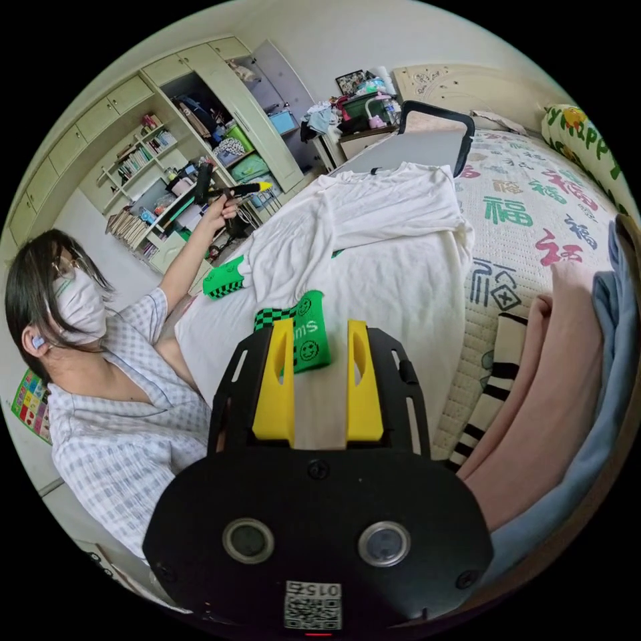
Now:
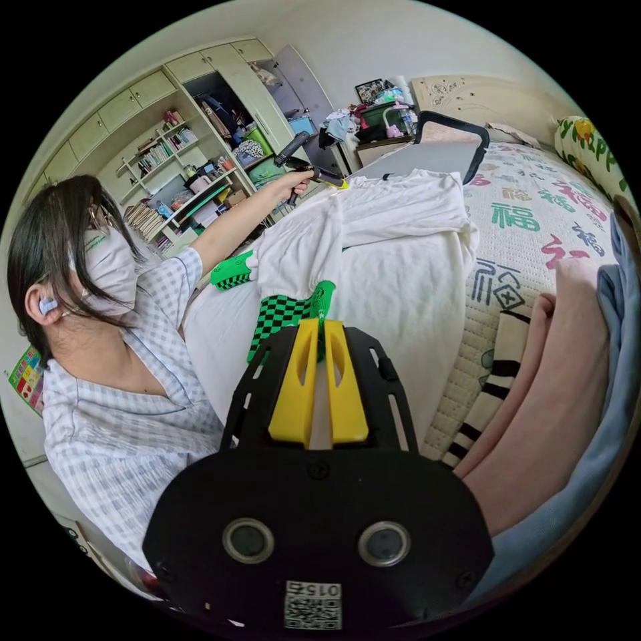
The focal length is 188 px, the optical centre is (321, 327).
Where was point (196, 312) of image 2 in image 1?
[191, 322]
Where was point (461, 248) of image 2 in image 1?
[457, 248]
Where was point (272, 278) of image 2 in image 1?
[266, 285]
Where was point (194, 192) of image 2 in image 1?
[176, 195]
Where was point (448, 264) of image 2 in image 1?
[446, 266]
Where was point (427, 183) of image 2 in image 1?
[417, 178]
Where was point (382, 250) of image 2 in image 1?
[378, 252]
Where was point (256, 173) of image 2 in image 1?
[238, 171]
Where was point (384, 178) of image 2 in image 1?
[372, 173]
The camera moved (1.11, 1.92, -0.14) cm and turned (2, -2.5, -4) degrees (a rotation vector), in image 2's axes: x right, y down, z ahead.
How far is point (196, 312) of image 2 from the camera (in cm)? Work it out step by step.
In image 1: (191, 322)
Lens distortion: too large to triangulate
Estimated depth ~ 41.7 cm
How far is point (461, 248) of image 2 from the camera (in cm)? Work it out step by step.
In image 1: (457, 248)
Lens distortion: too large to triangulate
Estimated depth ~ 18.9 cm
